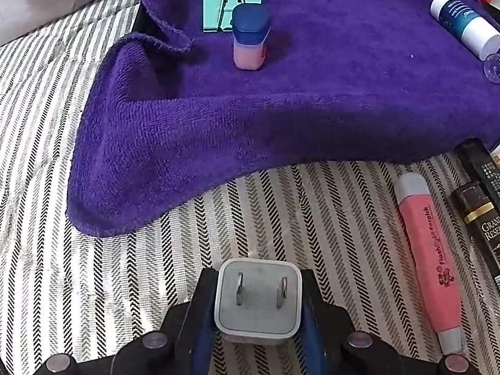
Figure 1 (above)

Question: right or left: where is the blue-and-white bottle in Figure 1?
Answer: right

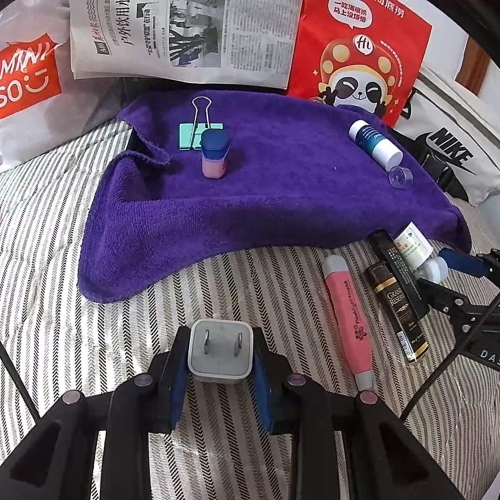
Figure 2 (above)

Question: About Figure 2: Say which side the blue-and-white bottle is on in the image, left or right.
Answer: right

